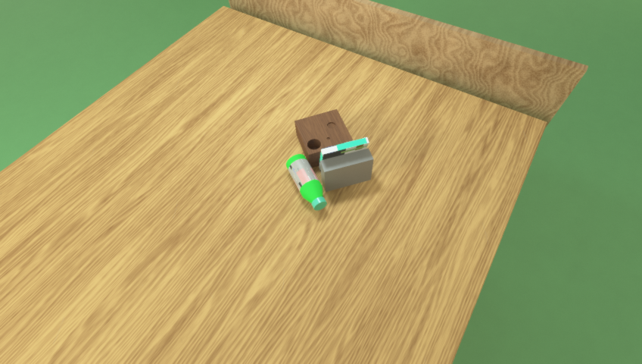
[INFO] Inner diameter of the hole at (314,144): 32 mm
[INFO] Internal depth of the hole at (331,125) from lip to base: 4 mm
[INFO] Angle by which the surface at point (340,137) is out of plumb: 90 degrees
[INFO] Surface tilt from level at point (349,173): 90 degrees
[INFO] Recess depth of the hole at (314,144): 28 mm
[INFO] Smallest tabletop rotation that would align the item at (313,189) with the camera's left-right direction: 64 degrees
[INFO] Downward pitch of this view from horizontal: 56 degrees
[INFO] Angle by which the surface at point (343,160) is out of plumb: 90 degrees
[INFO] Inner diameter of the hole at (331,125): 20 mm
